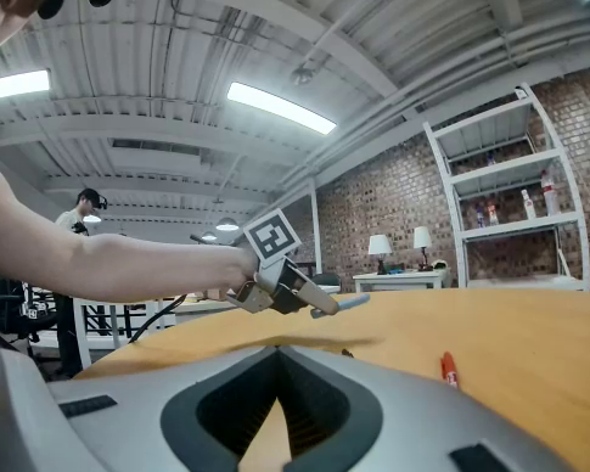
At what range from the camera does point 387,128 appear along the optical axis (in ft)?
7.503

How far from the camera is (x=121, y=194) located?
10.601 feet

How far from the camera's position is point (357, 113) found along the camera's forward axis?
228.6cm

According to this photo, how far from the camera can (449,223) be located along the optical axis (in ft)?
5.447

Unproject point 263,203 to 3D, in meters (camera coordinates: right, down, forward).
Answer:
(-0.782, -0.812, 4.517)

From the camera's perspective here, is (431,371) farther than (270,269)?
No

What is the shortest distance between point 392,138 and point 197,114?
2583 millimetres

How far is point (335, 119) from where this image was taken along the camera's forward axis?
2446mm

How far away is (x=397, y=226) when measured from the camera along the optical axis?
2.157 m

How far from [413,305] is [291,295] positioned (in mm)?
374

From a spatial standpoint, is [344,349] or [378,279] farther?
[378,279]

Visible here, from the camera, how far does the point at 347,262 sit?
2748mm

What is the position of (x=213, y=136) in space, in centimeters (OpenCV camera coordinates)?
(-110.0, -139.3, 225.6)

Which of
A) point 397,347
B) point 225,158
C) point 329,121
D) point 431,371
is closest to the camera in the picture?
point 431,371

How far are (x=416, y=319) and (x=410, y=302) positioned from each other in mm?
188

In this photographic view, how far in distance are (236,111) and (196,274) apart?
8.596ft

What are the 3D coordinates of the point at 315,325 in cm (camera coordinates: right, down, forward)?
(4.6, 18.8, 36.1)

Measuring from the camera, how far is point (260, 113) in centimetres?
222.0

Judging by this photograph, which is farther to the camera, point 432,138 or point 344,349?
point 432,138

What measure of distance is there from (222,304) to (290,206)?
3.570m

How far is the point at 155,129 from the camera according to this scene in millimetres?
1806

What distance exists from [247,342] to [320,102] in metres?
2.716

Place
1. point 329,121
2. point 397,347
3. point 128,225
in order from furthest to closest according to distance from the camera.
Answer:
point 128,225, point 329,121, point 397,347
